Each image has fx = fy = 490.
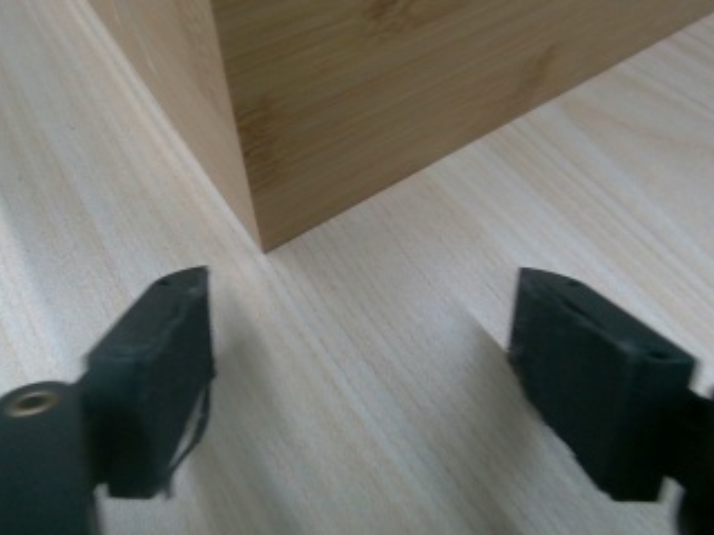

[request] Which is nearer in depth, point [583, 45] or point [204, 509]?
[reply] point [204, 509]
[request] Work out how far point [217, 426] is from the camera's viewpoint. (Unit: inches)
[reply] 3.8 inches
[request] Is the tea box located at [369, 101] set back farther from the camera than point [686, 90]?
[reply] no
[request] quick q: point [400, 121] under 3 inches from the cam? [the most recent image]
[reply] no
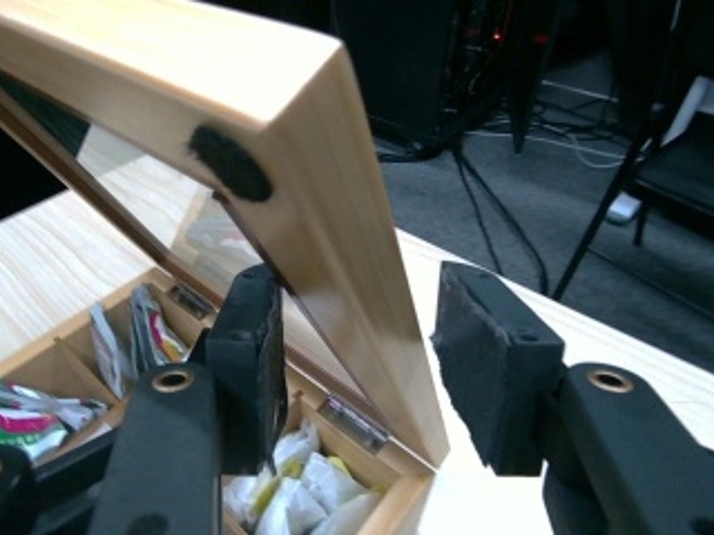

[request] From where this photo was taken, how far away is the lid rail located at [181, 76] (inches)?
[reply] 2.0 inches
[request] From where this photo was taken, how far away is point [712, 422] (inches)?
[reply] 13.7 inches
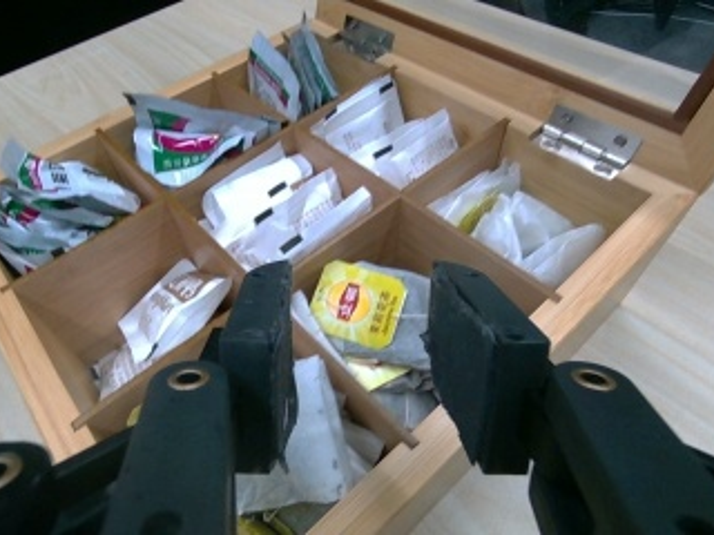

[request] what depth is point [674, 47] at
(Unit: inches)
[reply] 61.8 inches
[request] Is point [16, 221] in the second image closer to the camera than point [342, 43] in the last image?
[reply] no
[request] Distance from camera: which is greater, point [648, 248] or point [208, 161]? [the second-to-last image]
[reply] point [648, 248]
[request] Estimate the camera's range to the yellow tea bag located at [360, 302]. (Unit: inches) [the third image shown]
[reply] 7.0 inches
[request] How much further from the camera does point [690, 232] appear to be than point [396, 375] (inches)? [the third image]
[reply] 4.3 inches
